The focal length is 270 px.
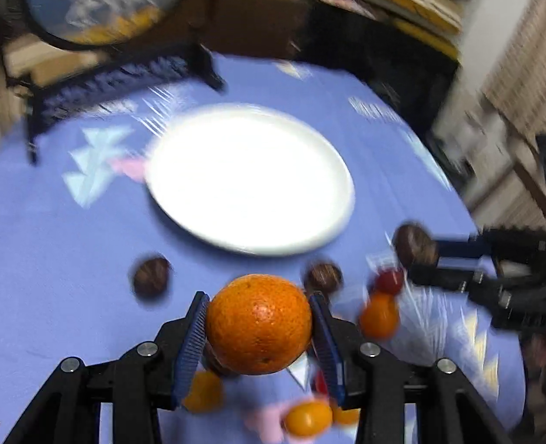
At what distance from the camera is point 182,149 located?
1.103 ft

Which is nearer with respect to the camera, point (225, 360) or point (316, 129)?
point (225, 360)

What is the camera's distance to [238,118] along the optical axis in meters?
0.386

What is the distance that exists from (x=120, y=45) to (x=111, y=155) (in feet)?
0.685

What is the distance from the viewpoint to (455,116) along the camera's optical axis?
1219mm

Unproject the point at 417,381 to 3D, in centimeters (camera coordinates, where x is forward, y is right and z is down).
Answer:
(6.4, 4.7, 4.9)

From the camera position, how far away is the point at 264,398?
0.196m

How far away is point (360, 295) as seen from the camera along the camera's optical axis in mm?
280

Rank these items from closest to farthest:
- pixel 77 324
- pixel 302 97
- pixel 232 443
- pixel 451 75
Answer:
pixel 232 443 < pixel 77 324 < pixel 302 97 < pixel 451 75

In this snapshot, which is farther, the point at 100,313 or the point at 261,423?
the point at 100,313

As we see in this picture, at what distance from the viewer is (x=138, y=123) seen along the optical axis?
0.375 metres

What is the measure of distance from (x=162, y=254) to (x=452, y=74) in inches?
68.49

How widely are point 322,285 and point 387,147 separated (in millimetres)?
340

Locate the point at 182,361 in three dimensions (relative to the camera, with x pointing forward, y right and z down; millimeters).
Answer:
(73, -28, 44)

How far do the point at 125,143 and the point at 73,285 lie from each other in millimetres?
226

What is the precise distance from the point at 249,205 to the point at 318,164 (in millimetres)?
127

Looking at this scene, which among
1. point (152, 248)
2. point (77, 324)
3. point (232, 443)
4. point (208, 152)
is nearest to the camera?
point (232, 443)

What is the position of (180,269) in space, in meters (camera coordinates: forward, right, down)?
(0.253, -0.093, 0.047)

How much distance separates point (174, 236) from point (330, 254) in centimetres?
17.7

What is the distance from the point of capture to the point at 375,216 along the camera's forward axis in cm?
35.6

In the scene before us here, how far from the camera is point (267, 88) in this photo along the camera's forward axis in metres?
0.520

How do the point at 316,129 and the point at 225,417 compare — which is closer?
the point at 225,417

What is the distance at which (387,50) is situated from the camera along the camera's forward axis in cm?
101.4
